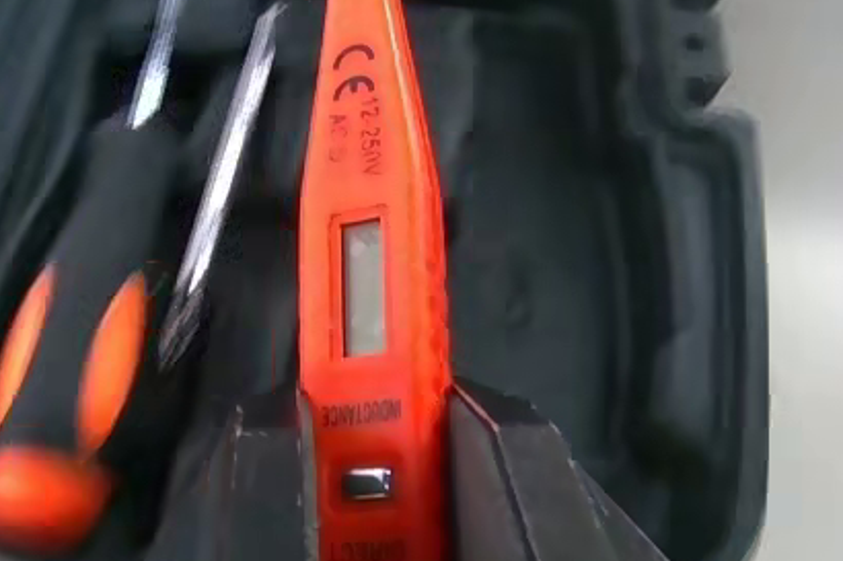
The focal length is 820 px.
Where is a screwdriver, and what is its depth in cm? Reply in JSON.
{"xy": [375, 321], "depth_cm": 9.2}
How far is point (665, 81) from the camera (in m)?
0.162
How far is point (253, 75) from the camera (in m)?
0.167
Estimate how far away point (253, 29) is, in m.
0.173
